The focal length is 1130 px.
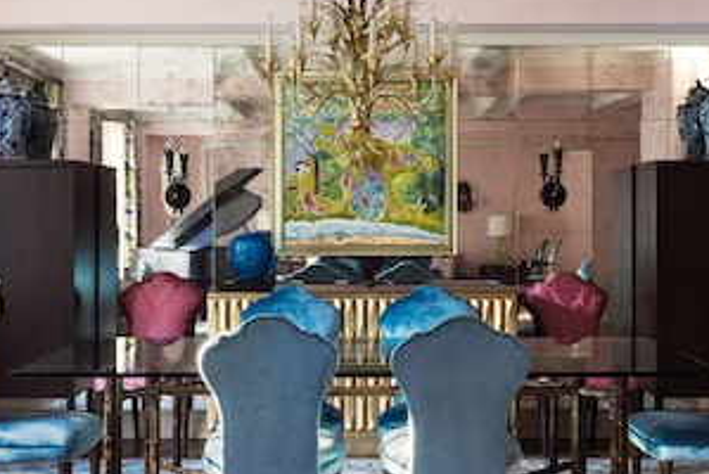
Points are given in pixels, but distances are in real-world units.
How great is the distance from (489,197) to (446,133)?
448 millimetres

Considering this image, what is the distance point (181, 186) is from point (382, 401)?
169 cm

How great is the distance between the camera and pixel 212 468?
4061mm

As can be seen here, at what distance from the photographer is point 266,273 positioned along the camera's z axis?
6.45m

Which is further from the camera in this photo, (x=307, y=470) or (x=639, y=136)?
(x=639, y=136)

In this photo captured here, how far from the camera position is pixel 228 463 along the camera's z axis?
3.89 m

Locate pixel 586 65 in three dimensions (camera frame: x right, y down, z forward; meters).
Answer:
(1.36, -1.01, 6.55)

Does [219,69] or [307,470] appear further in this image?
[219,69]

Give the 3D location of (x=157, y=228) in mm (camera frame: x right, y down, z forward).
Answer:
(-1143, -51, 6558)

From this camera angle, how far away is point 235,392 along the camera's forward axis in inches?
151

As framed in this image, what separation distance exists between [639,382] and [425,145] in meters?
1.79

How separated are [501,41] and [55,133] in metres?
2.63

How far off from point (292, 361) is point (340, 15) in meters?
1.39

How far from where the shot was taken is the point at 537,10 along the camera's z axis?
6189 mm

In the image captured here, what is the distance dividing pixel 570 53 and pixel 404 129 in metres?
1.07

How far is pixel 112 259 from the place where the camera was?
652cm

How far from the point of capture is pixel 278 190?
6564 mm

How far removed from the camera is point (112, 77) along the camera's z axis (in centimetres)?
653

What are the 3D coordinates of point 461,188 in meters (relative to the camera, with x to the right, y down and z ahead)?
(0.62, -0.29, 6.56)

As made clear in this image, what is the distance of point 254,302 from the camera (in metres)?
5.66

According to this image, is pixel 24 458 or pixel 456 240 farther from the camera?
pixel 456 240
